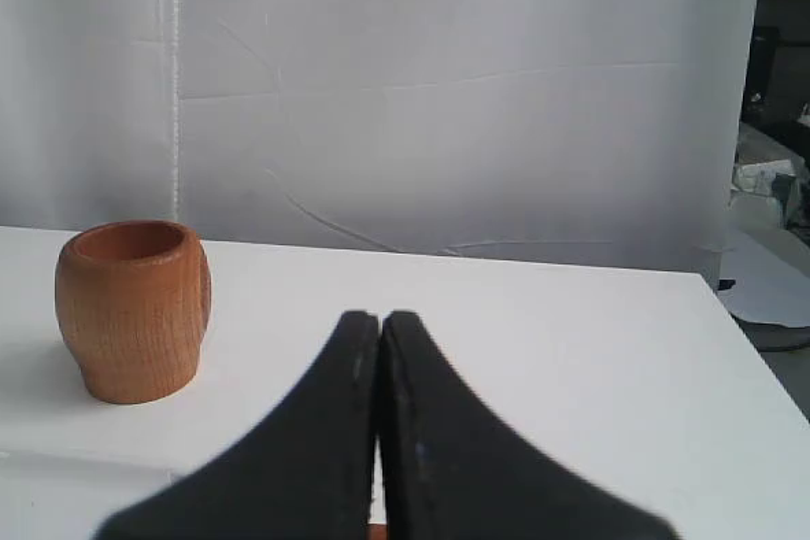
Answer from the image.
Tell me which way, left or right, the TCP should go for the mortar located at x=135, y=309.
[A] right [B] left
[B] left
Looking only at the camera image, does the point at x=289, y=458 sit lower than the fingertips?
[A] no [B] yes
[B] yes
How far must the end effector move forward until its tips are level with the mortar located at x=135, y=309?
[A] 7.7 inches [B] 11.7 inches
[B] 11.7 inches
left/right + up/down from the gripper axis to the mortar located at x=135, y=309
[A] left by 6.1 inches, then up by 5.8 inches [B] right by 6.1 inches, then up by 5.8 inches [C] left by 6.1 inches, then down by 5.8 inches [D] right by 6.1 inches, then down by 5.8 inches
[C] left by 6.1 inches, then down by 5.8 inches
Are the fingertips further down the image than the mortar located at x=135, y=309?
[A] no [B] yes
[B] yes
